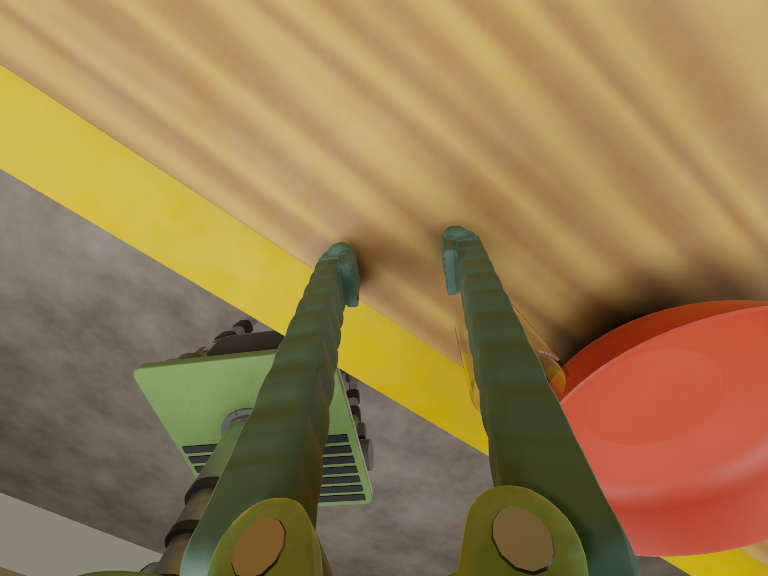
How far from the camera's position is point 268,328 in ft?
4.266

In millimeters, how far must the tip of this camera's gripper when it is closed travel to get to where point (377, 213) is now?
40

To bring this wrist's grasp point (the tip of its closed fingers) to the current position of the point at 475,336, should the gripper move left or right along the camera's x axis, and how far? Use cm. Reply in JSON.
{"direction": "right", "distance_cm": 2.2}

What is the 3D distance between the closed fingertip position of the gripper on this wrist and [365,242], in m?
0.030

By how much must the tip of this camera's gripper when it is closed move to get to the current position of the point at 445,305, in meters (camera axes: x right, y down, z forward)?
(0.040, 0.035, 0.022)

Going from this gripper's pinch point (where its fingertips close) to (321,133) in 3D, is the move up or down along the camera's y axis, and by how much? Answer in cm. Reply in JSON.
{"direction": "up", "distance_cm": 8.5}

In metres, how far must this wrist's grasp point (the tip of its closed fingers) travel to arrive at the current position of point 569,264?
0.132

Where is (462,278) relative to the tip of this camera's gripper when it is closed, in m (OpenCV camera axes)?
(0.030, 0.015, -0.070)

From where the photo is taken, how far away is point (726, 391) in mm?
268

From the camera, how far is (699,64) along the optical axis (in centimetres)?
18.1

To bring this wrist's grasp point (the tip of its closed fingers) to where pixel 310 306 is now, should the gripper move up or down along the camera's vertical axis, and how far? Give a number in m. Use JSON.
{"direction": "down", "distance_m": 0.029}

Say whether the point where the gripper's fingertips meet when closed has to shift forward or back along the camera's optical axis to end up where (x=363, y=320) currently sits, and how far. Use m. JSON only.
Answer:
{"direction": "forward", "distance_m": 0.102}

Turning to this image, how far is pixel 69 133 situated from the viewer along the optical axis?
26.9cm

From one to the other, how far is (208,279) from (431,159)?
0.849 ft

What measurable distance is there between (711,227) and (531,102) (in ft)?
0.534

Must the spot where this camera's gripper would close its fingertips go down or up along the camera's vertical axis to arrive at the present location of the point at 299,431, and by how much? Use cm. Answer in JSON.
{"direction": "down", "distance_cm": 6.0}

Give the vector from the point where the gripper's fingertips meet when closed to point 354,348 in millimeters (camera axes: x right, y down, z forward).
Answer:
(-46, 90, 118)

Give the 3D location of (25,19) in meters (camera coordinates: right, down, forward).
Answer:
(-0.221, -0.165, 0.187)

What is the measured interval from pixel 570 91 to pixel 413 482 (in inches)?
75.00

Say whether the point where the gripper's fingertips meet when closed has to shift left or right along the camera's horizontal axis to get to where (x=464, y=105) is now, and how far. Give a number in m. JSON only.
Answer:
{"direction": "right", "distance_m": 0.040}
